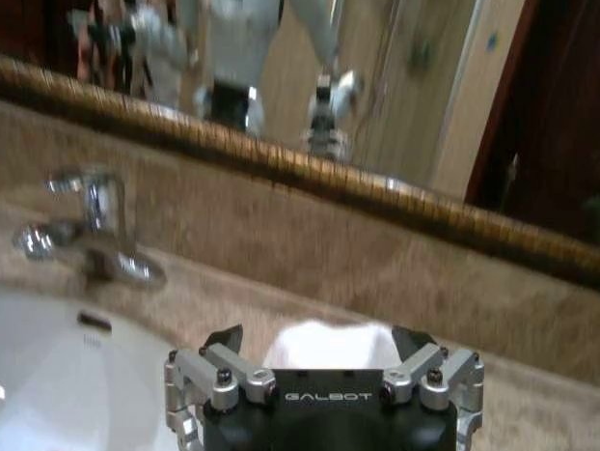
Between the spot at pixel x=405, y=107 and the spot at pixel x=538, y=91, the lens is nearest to the spot at pixel x=538, y=91.
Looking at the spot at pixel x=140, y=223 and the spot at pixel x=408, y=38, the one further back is the spot at pixel x=408, y=38.
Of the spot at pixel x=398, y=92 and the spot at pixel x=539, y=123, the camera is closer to the spot at pixel x=539, y=123.
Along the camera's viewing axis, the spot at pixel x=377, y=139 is 2.36 m out.
